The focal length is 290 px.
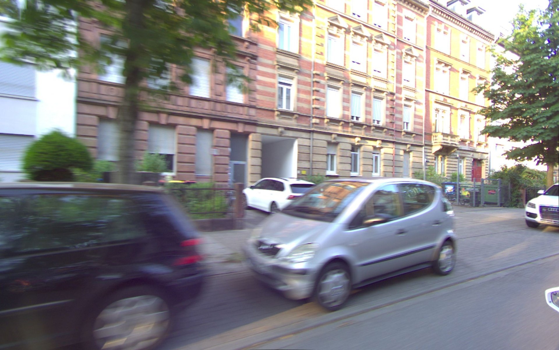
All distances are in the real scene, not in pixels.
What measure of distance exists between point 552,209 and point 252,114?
13341mm

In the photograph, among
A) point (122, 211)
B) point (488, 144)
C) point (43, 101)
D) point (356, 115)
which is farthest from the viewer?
point (488, 144)

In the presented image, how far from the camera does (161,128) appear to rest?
14.0 meters

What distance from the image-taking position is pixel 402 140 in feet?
74.6

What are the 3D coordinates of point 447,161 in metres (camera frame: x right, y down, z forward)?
(15.26, -1.34, 26.32)

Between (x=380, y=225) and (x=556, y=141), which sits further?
(x=556, y=141)

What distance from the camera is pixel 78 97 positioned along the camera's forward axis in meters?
11.9

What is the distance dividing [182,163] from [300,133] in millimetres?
7381

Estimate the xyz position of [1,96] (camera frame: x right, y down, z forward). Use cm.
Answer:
(-1062, -292, 1088)

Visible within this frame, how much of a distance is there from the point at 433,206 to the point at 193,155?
12.1m

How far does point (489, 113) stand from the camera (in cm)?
1441

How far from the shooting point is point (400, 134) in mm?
22879

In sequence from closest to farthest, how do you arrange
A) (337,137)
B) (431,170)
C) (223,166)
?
(223,166)
(337,137)
(431,170)

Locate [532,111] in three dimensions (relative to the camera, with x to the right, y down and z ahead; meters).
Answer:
(10.70, -2.68, 12.24)

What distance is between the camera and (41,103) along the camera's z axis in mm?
11480

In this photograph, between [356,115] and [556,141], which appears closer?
[556,141]

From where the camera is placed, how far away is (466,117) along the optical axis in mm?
27862

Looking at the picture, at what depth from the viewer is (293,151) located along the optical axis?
17976 mm

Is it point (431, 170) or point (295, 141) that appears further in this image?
point (431, 170)

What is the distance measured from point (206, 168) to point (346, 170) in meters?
9.55

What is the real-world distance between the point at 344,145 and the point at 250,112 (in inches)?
279

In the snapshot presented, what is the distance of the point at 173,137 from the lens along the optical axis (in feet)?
46.9

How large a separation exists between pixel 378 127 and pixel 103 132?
689 inches
